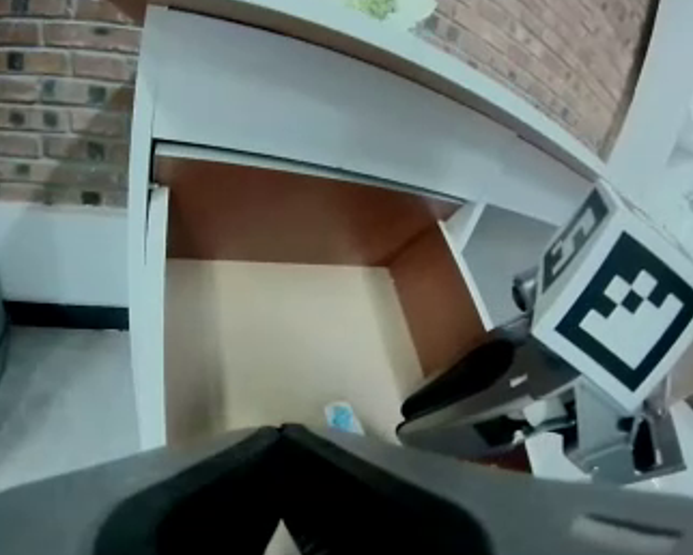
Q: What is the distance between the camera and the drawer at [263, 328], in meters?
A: ~0.305 meters
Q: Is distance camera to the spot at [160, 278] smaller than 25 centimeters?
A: Yes
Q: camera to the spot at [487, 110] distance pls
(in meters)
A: ~0.233 meters
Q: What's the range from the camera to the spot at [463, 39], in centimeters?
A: ~77.1 centimeters
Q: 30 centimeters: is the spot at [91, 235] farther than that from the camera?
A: Yes
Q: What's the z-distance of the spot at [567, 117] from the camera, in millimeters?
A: ~1123 millimeters
